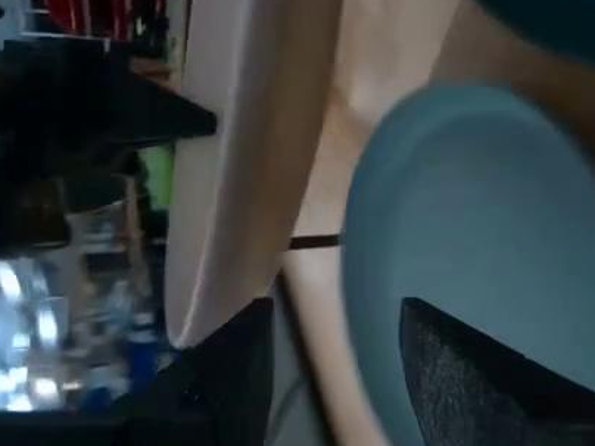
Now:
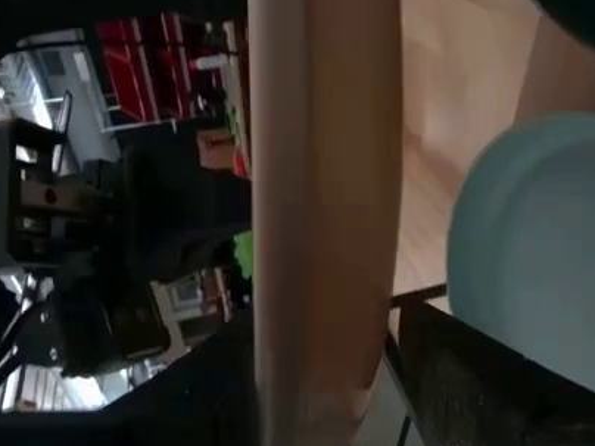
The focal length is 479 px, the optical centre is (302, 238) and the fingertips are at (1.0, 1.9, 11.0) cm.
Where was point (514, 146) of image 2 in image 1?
[418, 108]
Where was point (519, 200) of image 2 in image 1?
[414, 161]
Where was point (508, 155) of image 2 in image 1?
[412, 117]
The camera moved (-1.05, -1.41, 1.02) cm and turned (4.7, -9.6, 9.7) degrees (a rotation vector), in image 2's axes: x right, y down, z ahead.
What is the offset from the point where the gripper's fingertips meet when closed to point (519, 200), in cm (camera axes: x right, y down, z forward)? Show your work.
Same point in image 1: (414, 161)
Lens distortion: small
Corrected for the turn = (414, 161) rotated by (-4.7, 9.6, -9.7) degrees = (488, 172)
Parallax in x = 488 − 519 = -31 px
Pixels from centre = 488 − 302 = 186 px
Depth = (focal length × move right − pixels from centre × move ahead) ÷ parallax = (479 × (-1.05) − 186 × 1.02) ÷ (-31) = (-502.95 − 189.72) ÷ (-31) = -692.67 ÷ (-31) = 22.3 cm
Right of the camera = (x − centre x) × depth ÷ focal length = (519 − 302) × 22.3 ÷ 479 = 10.1 cm
Down from the camera = (y − centre y) × depth ÷ focal length = (200 − 238) × 22.3 ÷ 479 = -1.8 cm
From the fingertips = (right, down, depth) − fingertips = (10.1, -1.8, 22.3) − (1.0, 1.9, 11.0) = (9.1, -3.7, 11.3) cm
Would closing now pinch that exact spot? no
